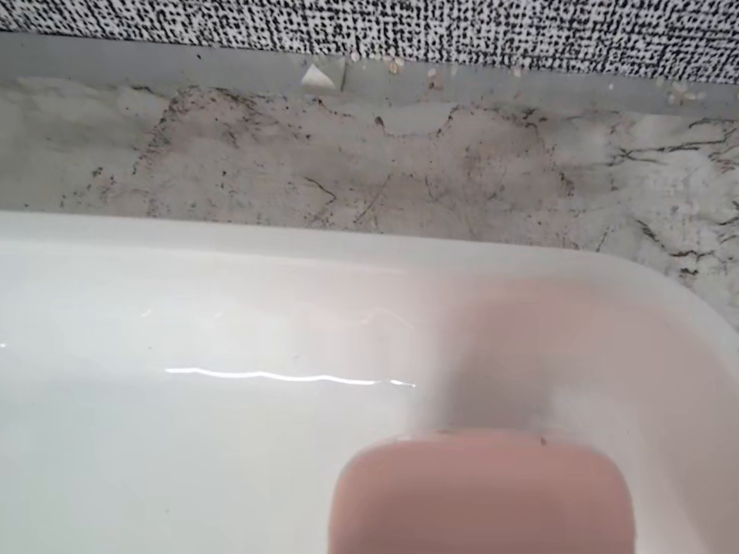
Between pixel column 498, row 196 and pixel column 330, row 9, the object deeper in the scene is pixel column 330, row 9.
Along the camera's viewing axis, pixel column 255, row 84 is 23.5cm out.
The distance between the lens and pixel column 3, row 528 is 18.2cm.
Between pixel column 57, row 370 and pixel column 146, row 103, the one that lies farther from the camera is pixel column 146, row 103.
